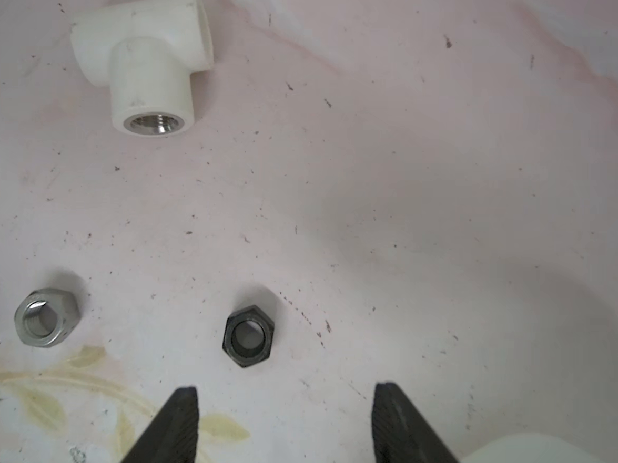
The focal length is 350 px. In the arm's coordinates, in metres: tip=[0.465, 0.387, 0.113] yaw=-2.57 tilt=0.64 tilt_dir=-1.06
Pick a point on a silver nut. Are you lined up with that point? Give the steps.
Silver nut: at (47, 316)
Spot straight below the gripper: (275, 345)
Offset right in the image ~ -0.119 m
Offset up in the image ~ 0.010 m
Image right, in the arm's axes = (cos(yaw), sin(yaw)) = (cos(-2.57), sin(-2.57)) = (-0.841, -0.541)
Image up, in the arm's axes = (-sin(yaw), cos(yaw)) = (0.541, -0.841)
Move = offset right * image right + offset up * image up = -0.119 * (-0.841, -0.541) + 0.010 * (0.541, -0.841) = (0.105, 0.056) m
New position = tip + move = (0.465, 0.387) + (0.105, 0.056) = (0.570, 0.443) m
Length of the move = sqrt(0.105**2 + 0.056**2) = 0.119 m
Lined up (within 0.02 m)? 0.119 >= 0.02, so no
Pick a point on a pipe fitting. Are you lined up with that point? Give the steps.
Pipe fitting: at (141, 44)
Spot straight below the gripper: (275, 345)
Offset right in the image ~ -0.069 m
Offset up in the image ~ 0.135 m
Image right, in the arm's axes = (cos(yaw), sin(yaw)) = (cos(-2.57), sin(-2.57)) = (-0.841, -0.541)
Image up, in the arm's axes = (-sin(yaw), cos(yaw)) = (0.541, -0.841)
Move = offset right * image right + offset up * image up = -0.069 * (-0.841, -0.541) + 0.135 * (0.541, -0.841) = (0.131, -0.076) m
New position = tip + move = (0.465, 0.387) + (0.131, -0.076) = (0.596, 0.311) m
Length of the move = sqrt(0.131**2 + (-0.076)**2) = 0.151 m
Lined up (within 0.02 m)? 0.151 >= 0.02, so no
